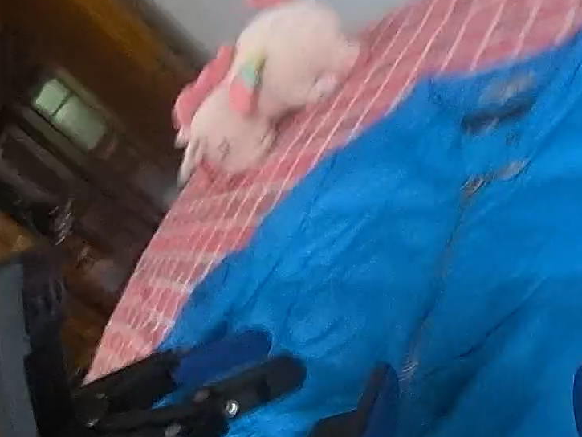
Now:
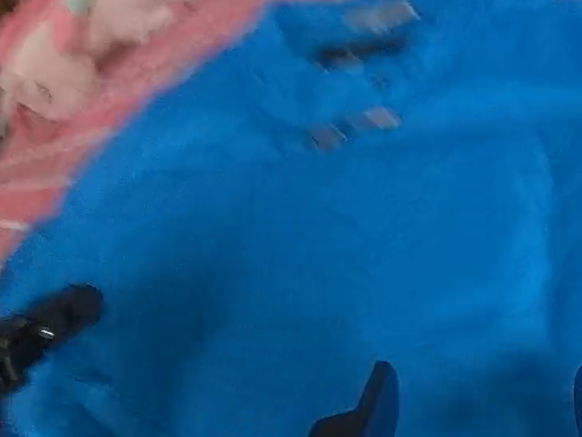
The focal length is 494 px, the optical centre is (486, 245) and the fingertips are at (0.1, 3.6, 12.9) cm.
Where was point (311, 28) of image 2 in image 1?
[455, 100]
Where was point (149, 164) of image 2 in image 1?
[327, 206]
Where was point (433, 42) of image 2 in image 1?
[548, 105]
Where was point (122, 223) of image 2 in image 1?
[307, 251]
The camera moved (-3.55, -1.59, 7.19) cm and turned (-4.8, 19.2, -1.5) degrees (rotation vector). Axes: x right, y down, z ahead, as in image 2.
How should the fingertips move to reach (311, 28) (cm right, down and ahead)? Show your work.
In image 1: (455, 100)
Lens distortion: too large to triangulate
Depth ~ 27.4 cm
Right of the camera ~ -11.0 cm
Down from the camera ~ -13.6 cm
From the fingertips = (right, down, depth) - fingertips = (-11.0, -13.6, 27.4) - (0.1, 3.6, 12.9) = (-11.1, -17.2, 14.5) cm
Would closing now pinch that exact spot? no
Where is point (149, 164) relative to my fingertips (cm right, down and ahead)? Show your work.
In image 1: (327, 206)
Lens distortion: too large to triangulate
Depth ~ 25.0 cm
Right of the camera ~ -20.8 cm
Down from the camera ~ -5.0 cm
From the fingertips = (right, down, depth) - fingertips = (-20.8, -5.0, 25.0) - (0.1, 3.6, 12.9) = (-20.9, -8.6, 12.1) cm
Would closing now pinch that exact spot? no
